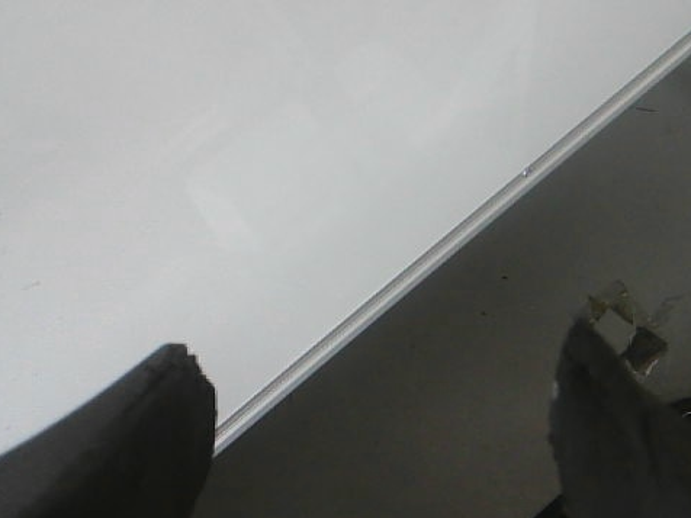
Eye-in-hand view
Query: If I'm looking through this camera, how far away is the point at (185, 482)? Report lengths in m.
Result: I'd estimate 0.108 m.
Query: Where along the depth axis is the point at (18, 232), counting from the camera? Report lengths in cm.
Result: 32.6 cm from the camera.
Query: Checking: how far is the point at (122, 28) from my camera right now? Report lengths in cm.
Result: 30.3 cm from the camera.
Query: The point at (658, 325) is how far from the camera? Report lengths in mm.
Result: It's about 1086 mm away.
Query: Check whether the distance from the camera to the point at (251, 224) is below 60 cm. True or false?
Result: true
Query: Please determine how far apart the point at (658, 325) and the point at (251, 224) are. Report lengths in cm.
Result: They're about 88.9 cm apart.
